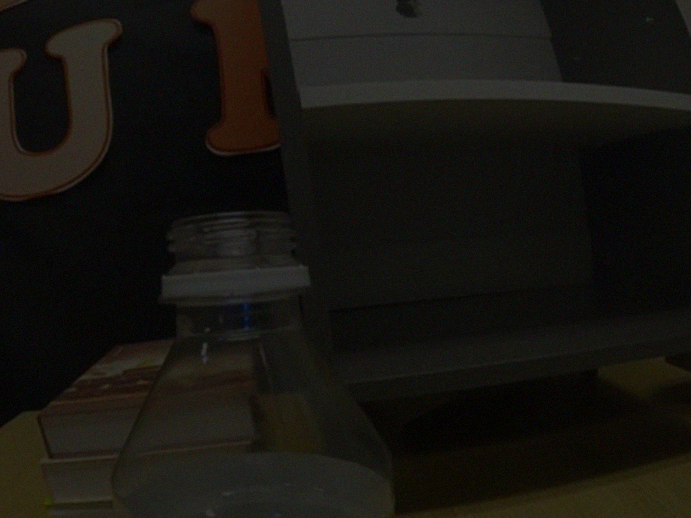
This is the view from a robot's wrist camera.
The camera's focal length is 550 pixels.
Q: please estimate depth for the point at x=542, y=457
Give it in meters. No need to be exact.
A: 0.45 meters.
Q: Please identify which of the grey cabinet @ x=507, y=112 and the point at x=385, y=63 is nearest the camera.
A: The grey cabinet @ x=507, y=112.
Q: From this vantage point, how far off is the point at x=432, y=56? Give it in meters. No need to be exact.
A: 0.65 meters.
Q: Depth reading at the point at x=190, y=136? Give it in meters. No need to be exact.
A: 0.77 meters.
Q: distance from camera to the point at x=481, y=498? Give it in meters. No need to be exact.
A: 0.39 meters.
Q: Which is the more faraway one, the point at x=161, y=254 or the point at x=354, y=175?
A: The point at x=161, y=254.
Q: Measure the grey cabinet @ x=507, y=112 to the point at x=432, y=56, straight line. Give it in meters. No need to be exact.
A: 0.29 meters.
